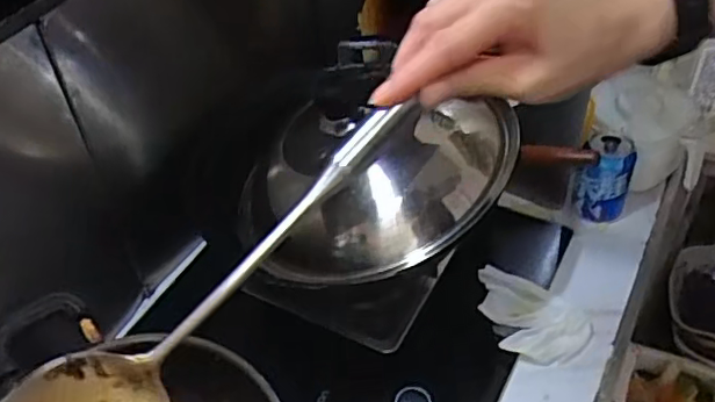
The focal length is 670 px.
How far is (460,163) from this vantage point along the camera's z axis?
0.724 meters

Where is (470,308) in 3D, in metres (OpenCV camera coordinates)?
(0.157, 0.149, 0.932)

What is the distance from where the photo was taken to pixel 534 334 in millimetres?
768

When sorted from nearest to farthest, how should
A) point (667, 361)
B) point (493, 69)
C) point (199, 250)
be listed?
point (493, 69), point (199, 250), point (667, 361)

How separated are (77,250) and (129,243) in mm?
59

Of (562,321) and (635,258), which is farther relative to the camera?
(635,258)

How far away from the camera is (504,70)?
14.00 inches

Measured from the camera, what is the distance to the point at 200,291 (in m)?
0.882

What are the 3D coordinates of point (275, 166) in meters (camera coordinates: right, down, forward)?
(-0.102, -0.043, 0.841)

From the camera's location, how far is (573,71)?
35.6cm

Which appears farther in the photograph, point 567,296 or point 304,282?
point 567,296

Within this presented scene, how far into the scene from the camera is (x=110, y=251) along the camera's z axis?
81.6 centimetres

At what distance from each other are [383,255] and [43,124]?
489 mm

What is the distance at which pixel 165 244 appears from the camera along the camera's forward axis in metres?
0.841

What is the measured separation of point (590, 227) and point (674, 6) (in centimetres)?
57.3

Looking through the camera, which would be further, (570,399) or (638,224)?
(638,224)

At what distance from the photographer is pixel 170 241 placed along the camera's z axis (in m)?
0.839

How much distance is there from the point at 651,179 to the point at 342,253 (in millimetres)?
502

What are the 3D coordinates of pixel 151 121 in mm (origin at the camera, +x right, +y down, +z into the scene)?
(-241, -93, 787)

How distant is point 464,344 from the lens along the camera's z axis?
0.934 m

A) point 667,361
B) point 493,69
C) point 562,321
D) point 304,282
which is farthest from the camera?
point 667,361

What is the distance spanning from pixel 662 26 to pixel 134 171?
23.82 inches

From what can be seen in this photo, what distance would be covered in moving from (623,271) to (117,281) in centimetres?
63.8
